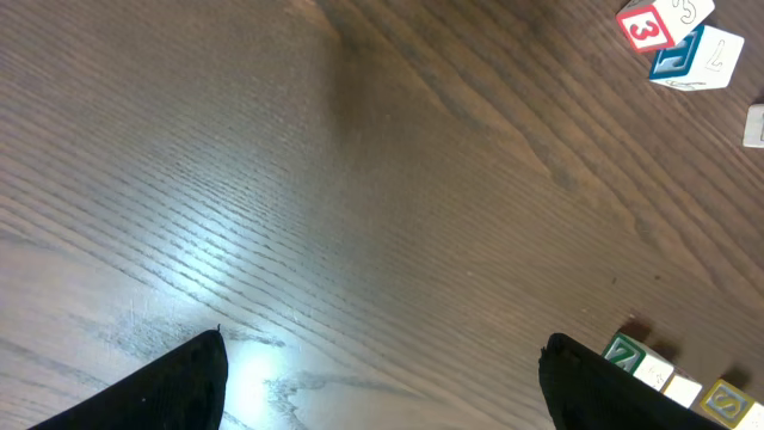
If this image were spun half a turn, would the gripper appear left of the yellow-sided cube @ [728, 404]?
No.
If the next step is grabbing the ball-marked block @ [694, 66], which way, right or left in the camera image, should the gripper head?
Right.
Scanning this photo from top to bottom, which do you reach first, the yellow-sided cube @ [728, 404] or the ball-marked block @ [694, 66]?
The ball-marked block.
